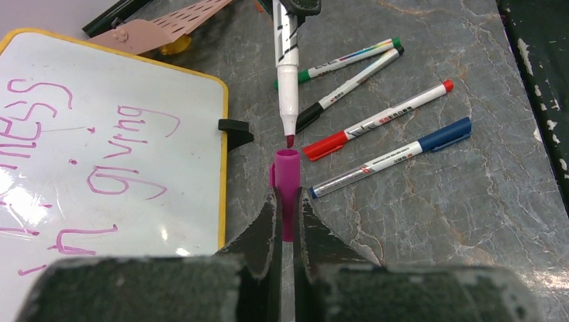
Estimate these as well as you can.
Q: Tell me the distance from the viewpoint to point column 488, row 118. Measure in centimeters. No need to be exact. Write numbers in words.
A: twenty-six centimetres
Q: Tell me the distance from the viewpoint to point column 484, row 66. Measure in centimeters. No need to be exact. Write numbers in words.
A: twenty-eight centimetres
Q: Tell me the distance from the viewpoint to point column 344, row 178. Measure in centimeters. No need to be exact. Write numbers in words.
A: twenty-seven centimetres
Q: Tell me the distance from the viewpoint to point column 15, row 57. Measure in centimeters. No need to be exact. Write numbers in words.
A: thirty-one centimetres
